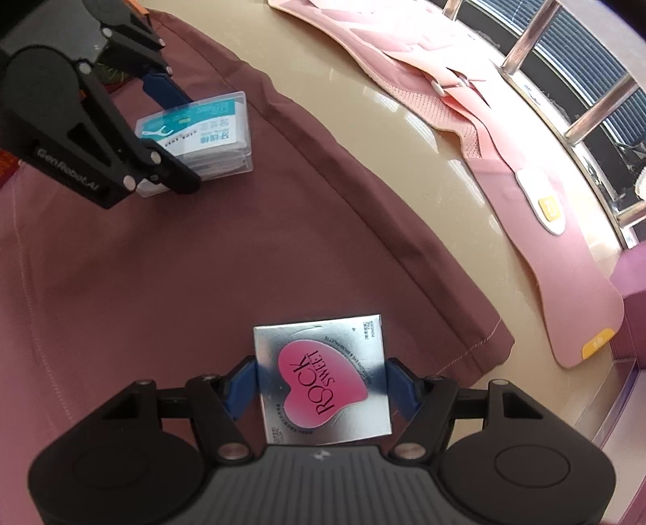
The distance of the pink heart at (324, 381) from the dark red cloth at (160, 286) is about 0.115 m.
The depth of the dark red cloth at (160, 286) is 0.167 m.
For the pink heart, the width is 0.031 m.
